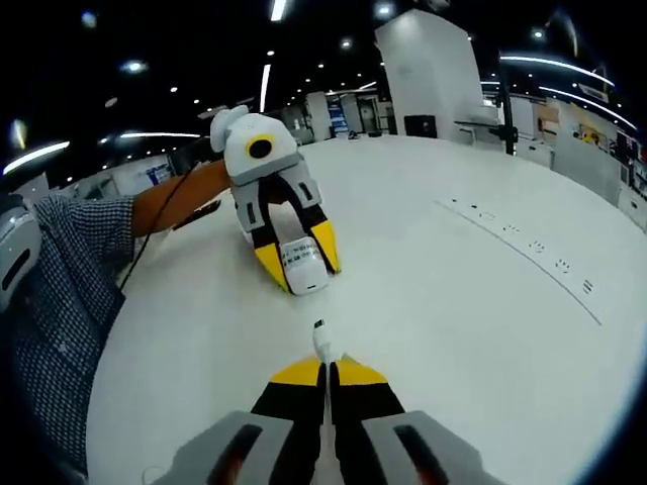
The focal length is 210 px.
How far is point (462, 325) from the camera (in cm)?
12.8
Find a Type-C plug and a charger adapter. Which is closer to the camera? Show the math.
Type-C plug: pixel (320, 336), depth ≈ 14.3 cm
Charger adapter: pixel (302, 265), depth ≈ 17.9 cm
Depths: 14.3 < 17.9
Closer: Type-C plug
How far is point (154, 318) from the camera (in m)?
0.206
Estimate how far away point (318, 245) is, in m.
0.206
